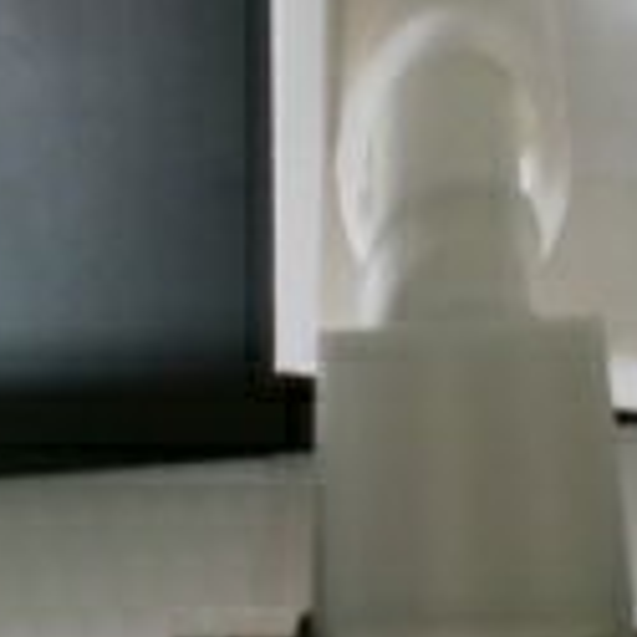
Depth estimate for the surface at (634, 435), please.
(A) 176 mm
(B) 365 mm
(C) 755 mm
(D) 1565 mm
(A) 176 mm
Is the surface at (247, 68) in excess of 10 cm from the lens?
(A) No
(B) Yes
(B) Yes
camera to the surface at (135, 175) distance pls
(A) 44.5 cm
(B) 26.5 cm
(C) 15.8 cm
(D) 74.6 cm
(C) 15.8 cm
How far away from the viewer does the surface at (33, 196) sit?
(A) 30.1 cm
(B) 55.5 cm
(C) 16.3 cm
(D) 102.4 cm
(C) 16.3 cm
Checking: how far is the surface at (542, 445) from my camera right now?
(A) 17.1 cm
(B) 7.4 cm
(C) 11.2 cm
(B) 7.4 cm
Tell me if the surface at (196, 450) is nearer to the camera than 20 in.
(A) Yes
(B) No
(A) Yes
